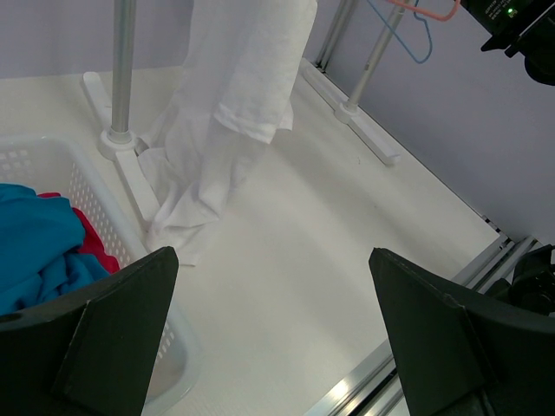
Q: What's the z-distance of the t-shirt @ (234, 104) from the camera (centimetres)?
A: Around 32.5 cm.
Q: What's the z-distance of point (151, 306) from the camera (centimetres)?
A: Around 11.8 cm.
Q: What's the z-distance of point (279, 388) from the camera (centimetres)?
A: Around 39.8 cm.
